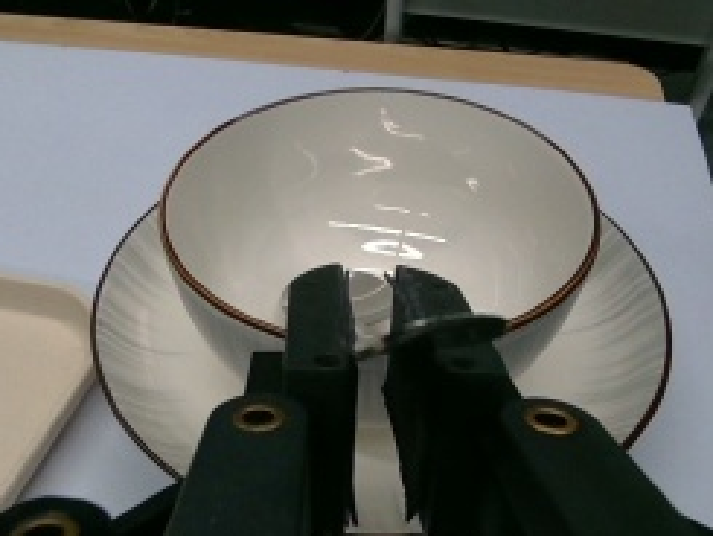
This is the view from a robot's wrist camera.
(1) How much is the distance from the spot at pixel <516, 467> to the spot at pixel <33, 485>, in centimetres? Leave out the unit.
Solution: 16.3
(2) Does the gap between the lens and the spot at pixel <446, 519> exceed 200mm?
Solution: nope
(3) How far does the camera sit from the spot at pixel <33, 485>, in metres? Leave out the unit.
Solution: 0.177
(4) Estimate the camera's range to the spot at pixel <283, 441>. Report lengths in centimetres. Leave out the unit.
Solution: 6.7
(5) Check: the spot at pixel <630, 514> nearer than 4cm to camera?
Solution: nope
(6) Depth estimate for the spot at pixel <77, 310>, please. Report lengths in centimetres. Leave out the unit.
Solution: 21.9
